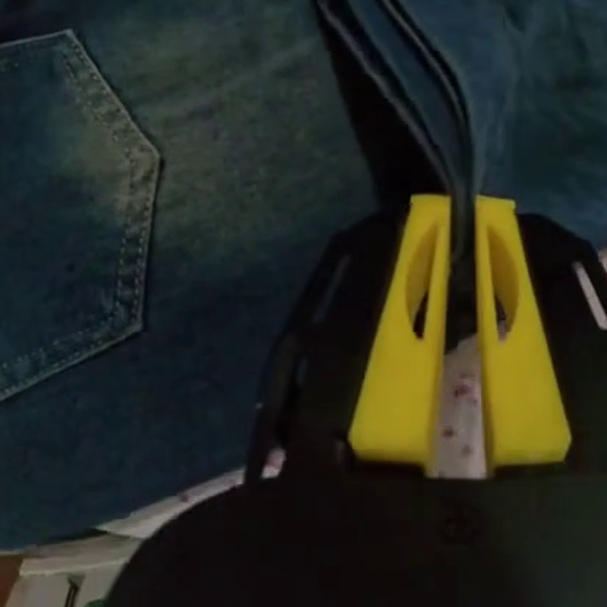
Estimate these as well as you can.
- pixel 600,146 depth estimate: 226 mm
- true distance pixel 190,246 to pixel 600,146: 280 mm
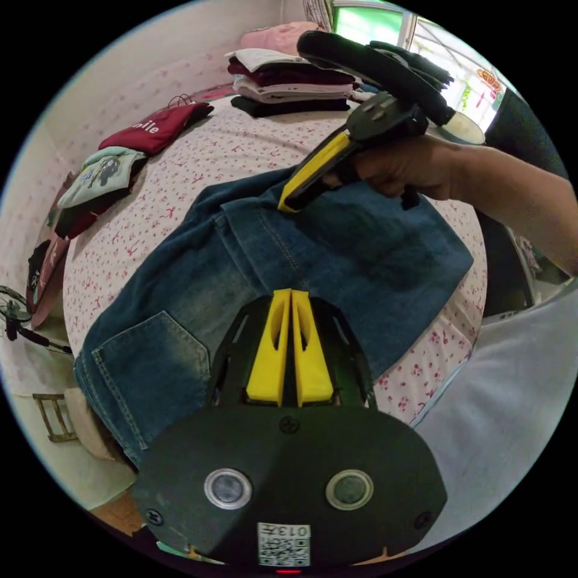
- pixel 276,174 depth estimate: 235 mm
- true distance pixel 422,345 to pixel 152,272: 424 mm
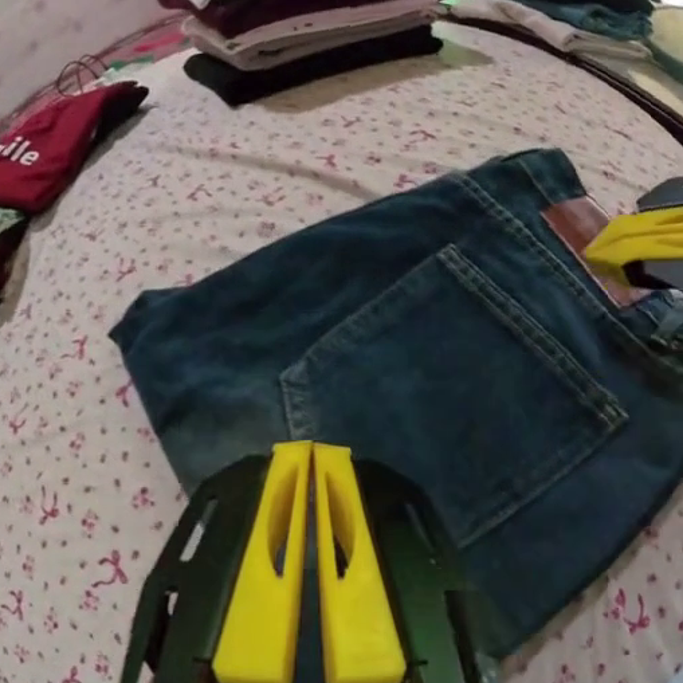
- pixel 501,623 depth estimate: 155 mm
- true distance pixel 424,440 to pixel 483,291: 118 mm
